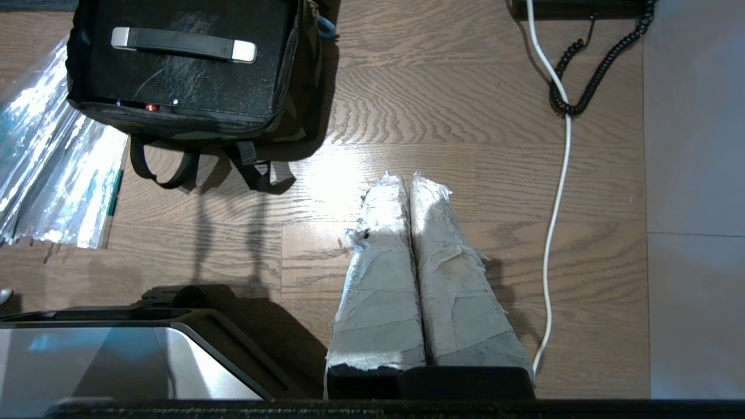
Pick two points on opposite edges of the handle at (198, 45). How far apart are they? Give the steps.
Physical size ≈ 19.9 cm
Opposite edges: (112, 36), (256, 52)
Apparent size = √((256 - 112)² + (52 - 36)²) = 145 px
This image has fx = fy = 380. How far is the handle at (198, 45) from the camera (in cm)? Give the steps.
Depth = focal length × physical size / apparent size = 380 × 19.9 / 145 = 52.2 cm
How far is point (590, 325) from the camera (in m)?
0.623
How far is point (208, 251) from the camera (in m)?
0.649
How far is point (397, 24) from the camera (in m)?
0.647
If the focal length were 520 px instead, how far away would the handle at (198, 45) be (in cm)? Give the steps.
Depth = focal length × physical size / apparent size = 520 × 19.9 / 145 = 71.4 cm
